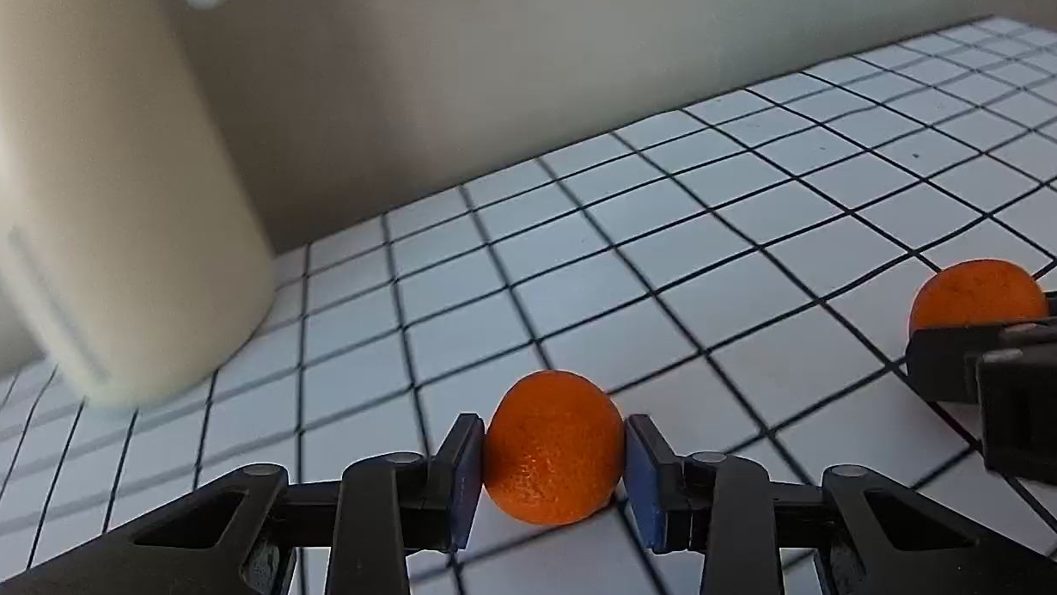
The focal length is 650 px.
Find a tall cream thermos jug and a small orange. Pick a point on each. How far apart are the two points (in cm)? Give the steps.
Tall cream thermos jug: pixel (104, 203), depth ≈ 21.4 cm
Small orange: pixel (552, 443), depth ≈ 13.7 cm
Offset in the image plane ≈ 19.4 cm
Depth offset = 21.4 - 13.7 = 7.7 cm
Straight-line distance = √(offset in the image plane² + depth offset²) = √(19.4² + 7.7²) = 20.9 cm
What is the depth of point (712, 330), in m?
0.217
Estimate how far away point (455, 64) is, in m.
0.368
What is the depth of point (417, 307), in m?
0.273
